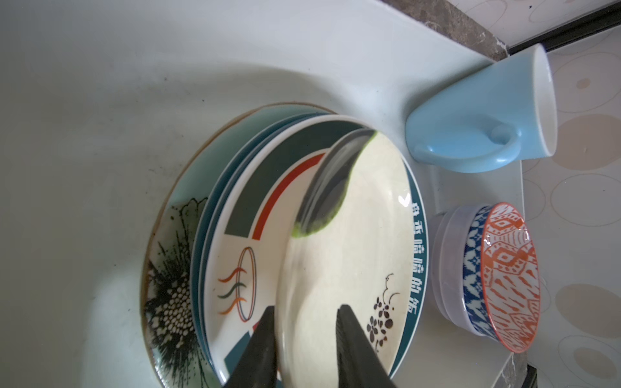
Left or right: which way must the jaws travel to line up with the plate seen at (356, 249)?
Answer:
Right
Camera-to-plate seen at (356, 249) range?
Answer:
13cm
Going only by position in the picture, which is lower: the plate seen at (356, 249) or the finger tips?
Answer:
The finger tips
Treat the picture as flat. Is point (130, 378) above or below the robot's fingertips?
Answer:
Below
